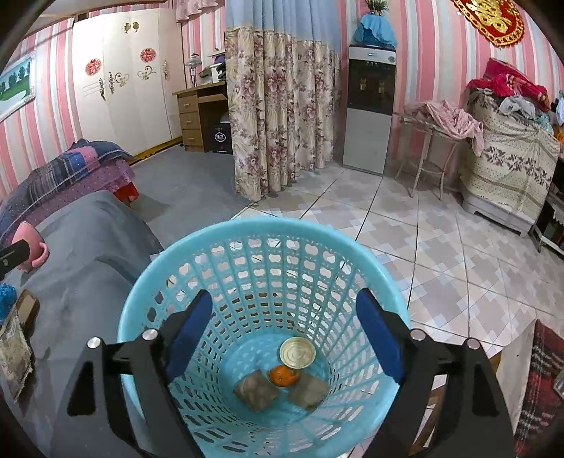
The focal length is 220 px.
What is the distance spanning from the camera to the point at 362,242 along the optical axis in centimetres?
96.1

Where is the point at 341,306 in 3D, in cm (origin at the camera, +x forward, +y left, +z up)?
(24.8, -7.1, -9.2)

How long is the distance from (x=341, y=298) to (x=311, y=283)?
0.154 ft

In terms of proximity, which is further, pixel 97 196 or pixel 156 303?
pixel 97 196

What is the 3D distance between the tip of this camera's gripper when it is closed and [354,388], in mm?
143

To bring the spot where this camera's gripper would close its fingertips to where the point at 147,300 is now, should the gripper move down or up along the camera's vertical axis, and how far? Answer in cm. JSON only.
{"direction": "down", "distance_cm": 3.2}

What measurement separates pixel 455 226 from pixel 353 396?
1358 millimetres

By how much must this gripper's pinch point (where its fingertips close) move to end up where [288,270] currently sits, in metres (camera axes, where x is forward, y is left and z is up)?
(0.155, -0.006, -0.015)

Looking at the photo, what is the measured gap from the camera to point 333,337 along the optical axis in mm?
273

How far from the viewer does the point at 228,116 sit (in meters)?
1.984

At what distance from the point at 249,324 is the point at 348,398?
0.218 meters

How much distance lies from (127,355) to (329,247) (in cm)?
21.0

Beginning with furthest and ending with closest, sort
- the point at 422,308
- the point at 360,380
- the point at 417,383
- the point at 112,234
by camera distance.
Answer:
1. the point at 422,308
2. the point at 112,234
3. the point at 360,380
4. the point at 417,383

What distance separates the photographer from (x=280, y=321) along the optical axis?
13.69 inches

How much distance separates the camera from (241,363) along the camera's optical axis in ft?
1.061

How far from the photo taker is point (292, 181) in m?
1.420

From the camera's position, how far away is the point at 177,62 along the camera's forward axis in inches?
79.41

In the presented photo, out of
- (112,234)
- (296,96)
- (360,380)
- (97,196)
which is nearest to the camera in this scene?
(360,380)

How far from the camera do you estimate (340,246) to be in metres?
0.221

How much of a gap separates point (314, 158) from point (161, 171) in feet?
4.706

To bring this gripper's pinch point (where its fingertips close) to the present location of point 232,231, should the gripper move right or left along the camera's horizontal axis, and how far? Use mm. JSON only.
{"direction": "left", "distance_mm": 60}

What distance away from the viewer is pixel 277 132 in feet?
3.450

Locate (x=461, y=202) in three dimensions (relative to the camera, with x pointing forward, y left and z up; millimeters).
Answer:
(1272, -1408, 231)

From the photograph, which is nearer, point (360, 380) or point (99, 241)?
point (360, 380)

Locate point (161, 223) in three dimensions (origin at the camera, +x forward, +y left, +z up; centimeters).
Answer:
(112.8, 70.4, 4.6)

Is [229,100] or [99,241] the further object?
[229,100]

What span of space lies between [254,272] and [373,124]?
1.524m
